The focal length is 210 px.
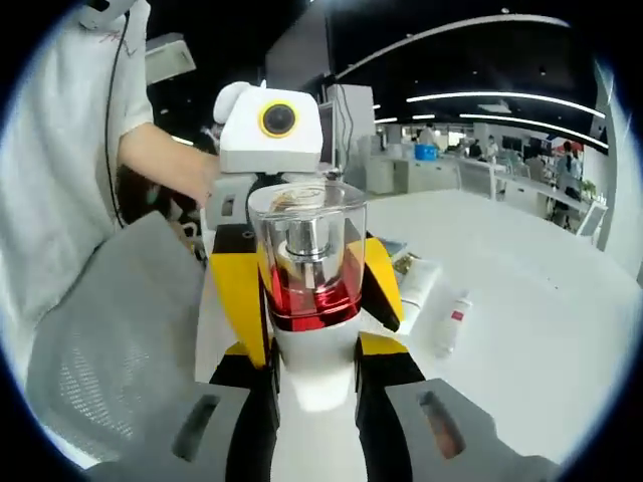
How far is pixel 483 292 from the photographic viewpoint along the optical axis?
0.867 feet

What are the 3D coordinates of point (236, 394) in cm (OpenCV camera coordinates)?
(-2.8, 5.2, 5.5)

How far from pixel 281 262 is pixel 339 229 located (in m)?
0.022

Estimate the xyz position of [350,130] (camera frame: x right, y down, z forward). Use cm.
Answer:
(69.9, -243.0, 413.9)

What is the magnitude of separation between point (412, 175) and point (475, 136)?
3283mm

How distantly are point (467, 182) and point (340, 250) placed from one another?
2.146m

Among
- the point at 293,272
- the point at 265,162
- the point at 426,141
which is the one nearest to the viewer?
the point at 293,272

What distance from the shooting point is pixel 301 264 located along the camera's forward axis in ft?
0.233

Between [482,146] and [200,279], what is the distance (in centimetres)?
605.7

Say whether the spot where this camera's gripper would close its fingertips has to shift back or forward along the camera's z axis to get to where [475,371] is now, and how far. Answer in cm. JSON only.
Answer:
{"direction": "forward", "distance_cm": 2.7}

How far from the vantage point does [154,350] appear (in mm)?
190

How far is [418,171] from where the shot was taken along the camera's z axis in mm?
2616

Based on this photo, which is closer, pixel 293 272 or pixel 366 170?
pixel 293 272

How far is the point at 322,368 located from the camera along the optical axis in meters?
0.085

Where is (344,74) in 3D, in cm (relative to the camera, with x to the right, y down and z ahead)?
(55.4, -353.9, 346.3)

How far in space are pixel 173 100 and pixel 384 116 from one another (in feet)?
16.349

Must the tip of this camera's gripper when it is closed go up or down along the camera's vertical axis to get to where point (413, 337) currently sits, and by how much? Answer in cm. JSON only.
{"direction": "down", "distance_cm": 6.2}

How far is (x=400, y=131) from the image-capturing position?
4617 mm

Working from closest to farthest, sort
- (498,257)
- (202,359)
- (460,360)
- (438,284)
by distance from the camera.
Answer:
(460,360) < (202,359) < (438,284) < (498,257)

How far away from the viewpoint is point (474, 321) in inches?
8.62

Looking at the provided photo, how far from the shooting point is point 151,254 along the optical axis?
289 mm

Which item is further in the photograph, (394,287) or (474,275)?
(474,275)

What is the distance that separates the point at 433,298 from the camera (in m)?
0.280

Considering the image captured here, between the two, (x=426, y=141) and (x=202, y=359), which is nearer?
(x=202, y=359)

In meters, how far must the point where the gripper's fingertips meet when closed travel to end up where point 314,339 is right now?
0.052

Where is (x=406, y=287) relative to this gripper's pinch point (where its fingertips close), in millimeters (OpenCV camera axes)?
(115, 11, 154)

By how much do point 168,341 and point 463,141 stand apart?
6.117 metres
